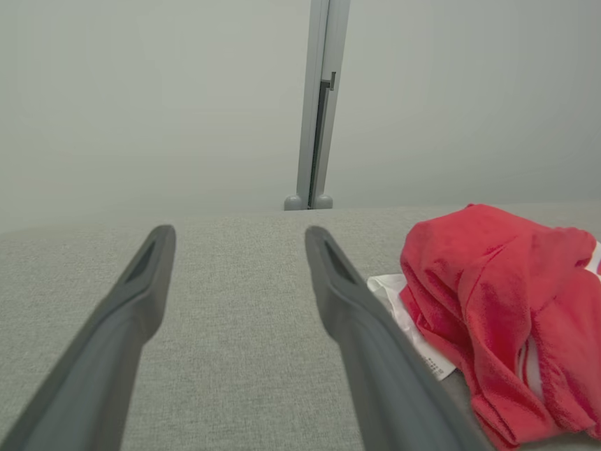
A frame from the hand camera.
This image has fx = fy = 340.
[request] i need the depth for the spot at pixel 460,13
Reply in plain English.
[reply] The spot at pixel 460,13 sits about 64.6 centimeters away.
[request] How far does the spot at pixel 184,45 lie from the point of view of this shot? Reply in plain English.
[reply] Roughly 58.2 centimeters from the viewpoint.
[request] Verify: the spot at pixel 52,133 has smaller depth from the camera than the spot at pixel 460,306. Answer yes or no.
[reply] No
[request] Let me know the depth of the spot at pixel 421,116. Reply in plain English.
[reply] 73.9 centimeters.
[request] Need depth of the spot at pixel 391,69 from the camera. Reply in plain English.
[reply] Approximately 67.8 centimeters.
